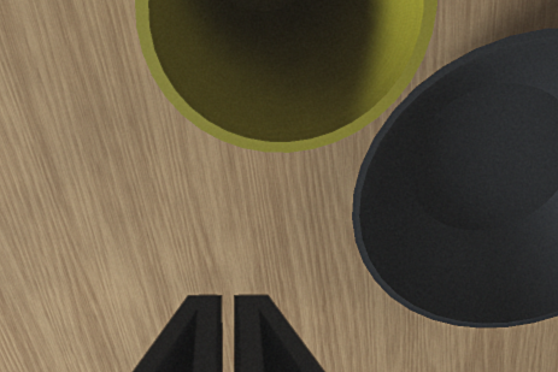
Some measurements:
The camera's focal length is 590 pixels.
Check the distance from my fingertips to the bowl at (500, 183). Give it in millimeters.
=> Around 224mm to the bowl at (500, 183).
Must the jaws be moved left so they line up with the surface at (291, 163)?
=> nope
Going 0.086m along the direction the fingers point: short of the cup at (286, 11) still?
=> yep
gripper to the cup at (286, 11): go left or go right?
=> The cup at (286, 11)? right.
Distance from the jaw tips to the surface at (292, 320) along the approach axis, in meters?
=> About 0.174m, forward only.
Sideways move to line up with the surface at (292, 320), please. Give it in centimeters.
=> Roughly 3.3cm right.
